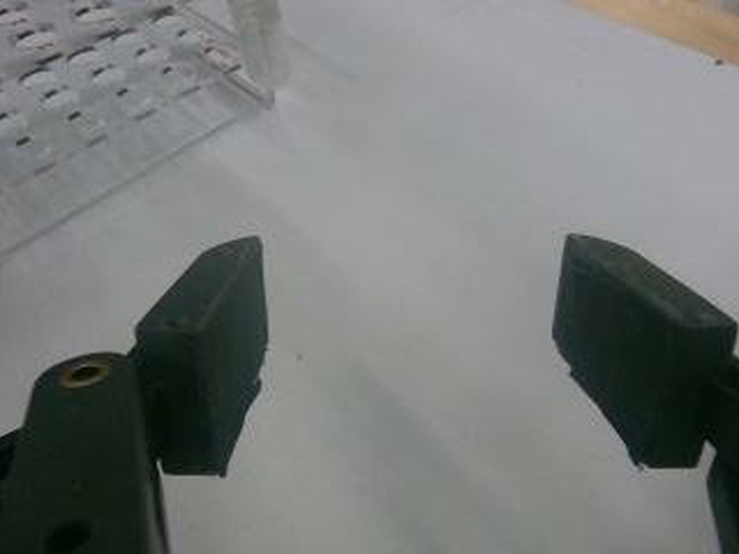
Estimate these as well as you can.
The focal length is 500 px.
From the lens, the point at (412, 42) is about 30 cm away.
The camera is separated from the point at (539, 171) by 23 cm.
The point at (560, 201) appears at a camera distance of 22 cm.
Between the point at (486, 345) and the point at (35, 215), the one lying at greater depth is the point at (35, 215).
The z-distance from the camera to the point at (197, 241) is 22 cm.
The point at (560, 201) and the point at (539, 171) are 2 cm apart.
